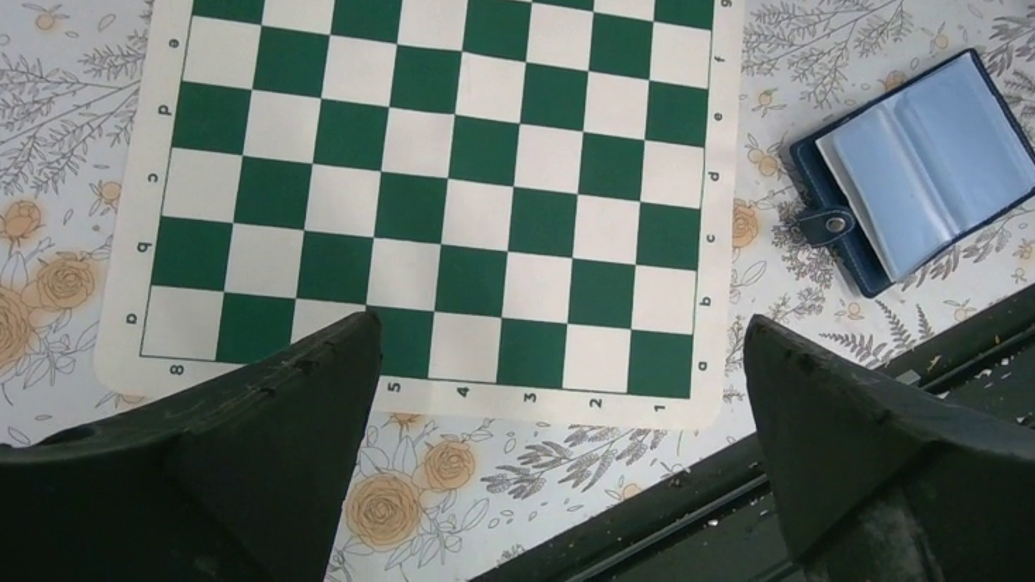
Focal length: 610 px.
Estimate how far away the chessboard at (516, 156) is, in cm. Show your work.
True size ≈ 33.3 cm
Edge pixels: (134, 137), (733, 168)
Size in the image = √((733 − 134)² + (168 − 137)²) = 600 px
Distance from the camera = focal length × true size / size in the image = 610 × 33.3 / 600 = 33.9 cm
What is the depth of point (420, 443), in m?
0.327
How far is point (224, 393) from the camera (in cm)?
9.2
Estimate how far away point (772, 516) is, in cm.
35.0
